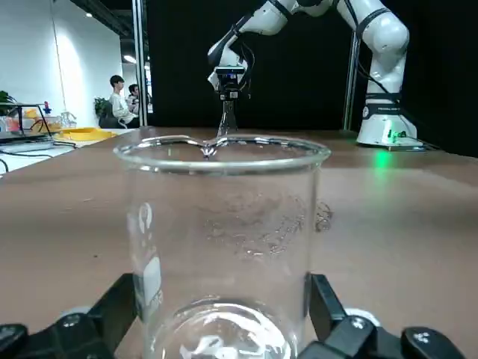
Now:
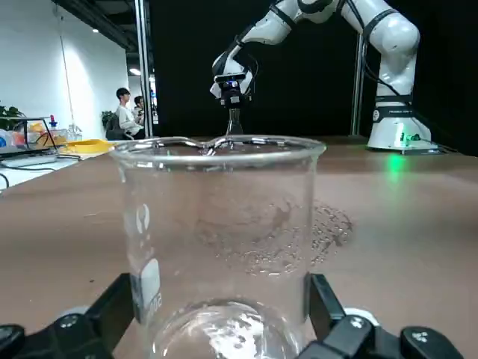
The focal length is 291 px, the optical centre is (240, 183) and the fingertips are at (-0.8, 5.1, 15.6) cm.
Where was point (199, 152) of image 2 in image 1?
[200, 151]
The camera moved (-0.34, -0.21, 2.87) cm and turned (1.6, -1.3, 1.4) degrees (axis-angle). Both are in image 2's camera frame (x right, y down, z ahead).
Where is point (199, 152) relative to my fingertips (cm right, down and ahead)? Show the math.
Match in image 1: (200, 151)
Lens distortion: small
Without the rotation = (200, 151) rotated by (-1.6, 1.3, -1.4) degrees = (206, 160)
Disparity in y = 160 - 152 = 8 px, too small to triangulate
Depth by eye ≈ 18.4 cm
Right of the camera = (x - centre x) · depth / focal length = (199 - 240) · 18.4 / 291 = -2.6 cm
Down from the camera = (y - centre y) · depth / focal length = (152 - 183) · 18.4 / 291 = -2.0 cm
From the fingertips = (right, down, depth) - fingertips = (-2.6, -2.0, 18.4) - (-0.8, 5.1, 15.6) = (-1.8, -7.1, 2.8) cm
Between the fingers? no
